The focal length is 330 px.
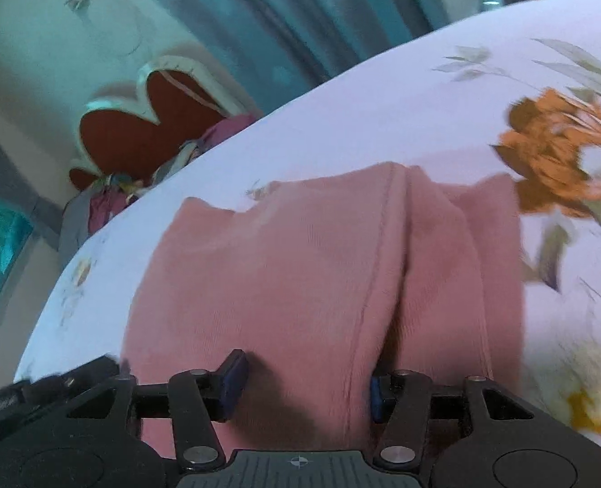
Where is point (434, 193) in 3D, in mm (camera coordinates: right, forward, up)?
(65, 153, 25)

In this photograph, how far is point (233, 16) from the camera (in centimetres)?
95.9

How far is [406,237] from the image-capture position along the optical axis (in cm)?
14.8

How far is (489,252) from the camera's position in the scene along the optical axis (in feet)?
0.423

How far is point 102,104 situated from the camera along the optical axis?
4.475ft

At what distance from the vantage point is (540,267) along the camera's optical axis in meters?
0.130

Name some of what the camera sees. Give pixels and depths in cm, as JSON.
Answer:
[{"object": "red headboard", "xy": [142, 133], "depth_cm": 149.2}, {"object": "garment", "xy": [300, 263], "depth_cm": 16.3}]

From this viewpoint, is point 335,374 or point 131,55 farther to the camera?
point 131,55

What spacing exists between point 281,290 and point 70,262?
2.791 feet

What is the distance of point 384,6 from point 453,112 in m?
0.933

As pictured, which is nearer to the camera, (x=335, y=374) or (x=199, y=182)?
(x=335, y=374)

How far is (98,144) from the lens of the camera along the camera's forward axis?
157.3cm

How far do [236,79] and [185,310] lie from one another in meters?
1.240

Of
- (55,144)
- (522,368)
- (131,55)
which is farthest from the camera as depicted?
(55,144)

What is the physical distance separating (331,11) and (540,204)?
3.549 ft

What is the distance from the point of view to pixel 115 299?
0.407 m

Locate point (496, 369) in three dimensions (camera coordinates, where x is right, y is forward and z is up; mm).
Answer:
(80, 111, -49)

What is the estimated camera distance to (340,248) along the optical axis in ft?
0.514
